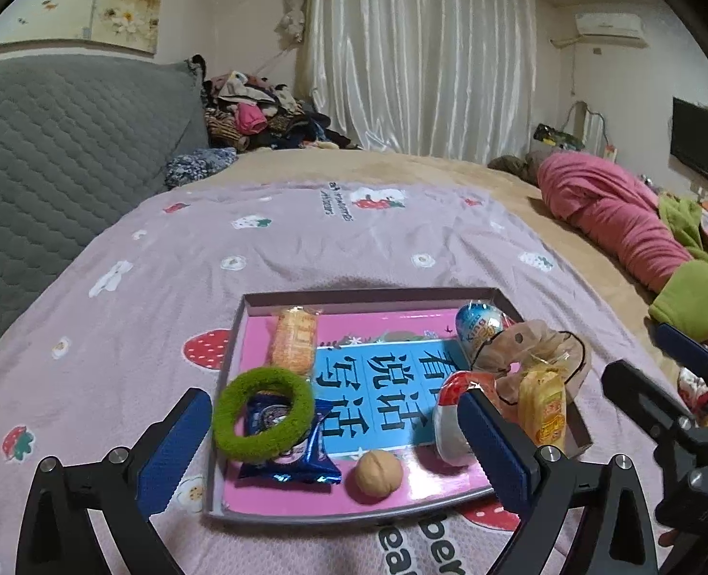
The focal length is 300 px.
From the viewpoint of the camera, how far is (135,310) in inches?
11.78

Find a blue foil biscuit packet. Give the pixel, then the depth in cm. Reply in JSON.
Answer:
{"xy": [289, 456], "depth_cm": 16.9}

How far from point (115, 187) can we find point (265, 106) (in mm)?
1153

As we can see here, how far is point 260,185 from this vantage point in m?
0.726

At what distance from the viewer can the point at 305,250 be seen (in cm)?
42.9

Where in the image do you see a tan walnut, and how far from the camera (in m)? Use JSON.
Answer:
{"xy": [379, 473], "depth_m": 0.166}

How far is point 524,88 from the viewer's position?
2.082 metres

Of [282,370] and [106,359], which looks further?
[106,359]

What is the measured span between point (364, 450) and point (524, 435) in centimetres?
15.5

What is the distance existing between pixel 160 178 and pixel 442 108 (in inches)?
89.51

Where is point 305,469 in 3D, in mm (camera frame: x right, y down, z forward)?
(-31, 119, 167)

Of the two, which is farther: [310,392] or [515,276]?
[515,276]

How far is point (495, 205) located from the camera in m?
0.722

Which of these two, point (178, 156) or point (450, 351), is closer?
point (450, 351)

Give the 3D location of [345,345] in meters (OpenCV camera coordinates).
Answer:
(-0.008, 0.057, 0.293)

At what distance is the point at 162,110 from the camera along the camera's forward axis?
2.706 feet

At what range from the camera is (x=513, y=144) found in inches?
95.89

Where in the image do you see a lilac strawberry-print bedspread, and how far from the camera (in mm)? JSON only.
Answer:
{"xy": [293, 245], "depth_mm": 443}

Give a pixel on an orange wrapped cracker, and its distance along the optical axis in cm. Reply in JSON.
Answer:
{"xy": [294, 339], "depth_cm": 26.0}

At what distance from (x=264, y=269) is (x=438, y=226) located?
33.4cm

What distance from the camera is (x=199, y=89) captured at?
45.26 inches

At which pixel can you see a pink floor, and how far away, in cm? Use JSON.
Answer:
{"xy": [293, 497], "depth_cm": 16.6}

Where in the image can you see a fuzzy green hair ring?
[263, 413]
